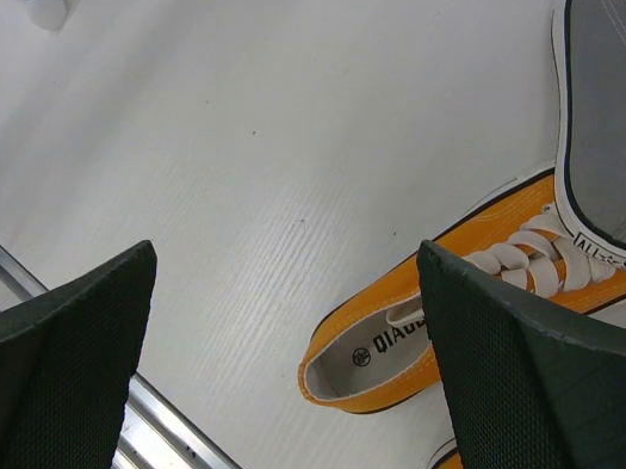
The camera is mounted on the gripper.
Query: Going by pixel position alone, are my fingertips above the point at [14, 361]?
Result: Yes.
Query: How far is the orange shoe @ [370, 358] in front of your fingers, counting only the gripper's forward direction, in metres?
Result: Approx. 0.026 metres.
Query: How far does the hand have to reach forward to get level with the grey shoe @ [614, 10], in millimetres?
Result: Approx. 160 millimetres.
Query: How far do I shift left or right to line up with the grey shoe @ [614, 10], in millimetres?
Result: Right: 184 millimetres.
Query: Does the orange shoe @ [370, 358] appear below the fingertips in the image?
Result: Yes.
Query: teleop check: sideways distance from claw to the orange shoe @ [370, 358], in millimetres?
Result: Right: 52 millimetres.
